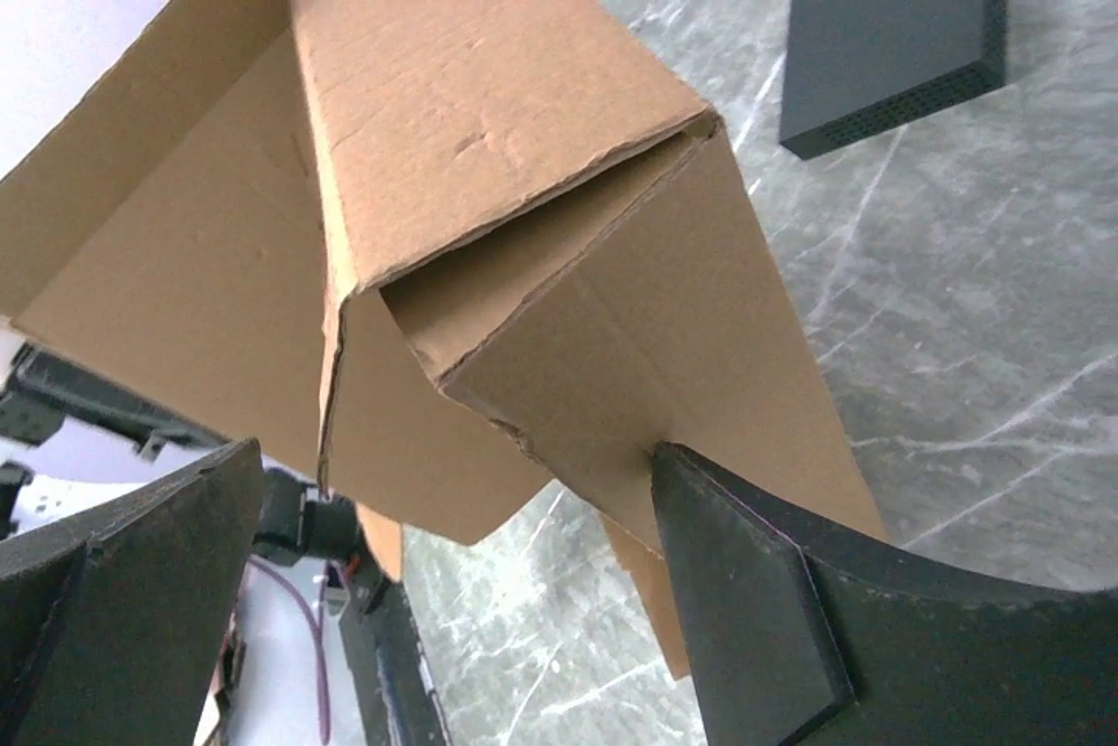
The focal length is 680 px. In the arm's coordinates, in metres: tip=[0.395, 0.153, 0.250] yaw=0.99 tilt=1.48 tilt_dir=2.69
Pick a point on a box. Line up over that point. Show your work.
Box: at (373, 226)
Going straight down, the gripper lands at: (967, 594)
Gap right in the image ≈ 0.038 m (measured in the arm's xy plane; from this camera angle, the point appears left of the landing spot)
Gap up in the image ≈ 0.017 m
Image right, in the arm's axes = (cos(yaw), sin(yaw)) = (cos(0.99), sin(0.99)) = (0.549, 0.836)
Image up, in the arm's axes = (-sin(yaw), cos(yaw)) = (-0.836, 0.549)
Move = gap right * image right + gap up * image up = 0.038 * (0.549, 0.836) + 0.017 * (-0.836, 0.549) = (0.007, 0.041) m
New position = tip + move = (0.395, 0.153) + (0.007, 0.041) = (0.402, 0.194) m
Distance to move = sqrt(0.007^2 + 0.041^2) = 0.042 m
Lined up before the move (within 0.02 m)? 0.042 >= 0.02, so no
